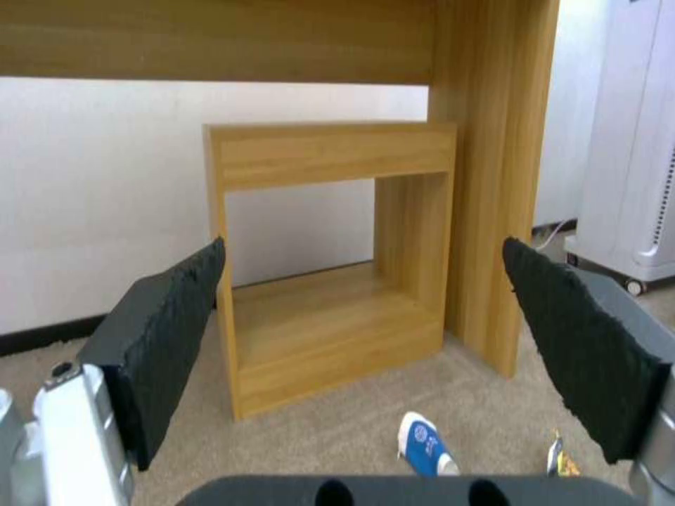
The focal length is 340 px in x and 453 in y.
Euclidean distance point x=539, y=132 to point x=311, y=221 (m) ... 0.750
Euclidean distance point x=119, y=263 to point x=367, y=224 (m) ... 0.846
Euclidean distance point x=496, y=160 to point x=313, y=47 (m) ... 0.495
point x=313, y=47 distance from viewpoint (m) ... 0.855
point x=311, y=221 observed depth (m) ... 1.242
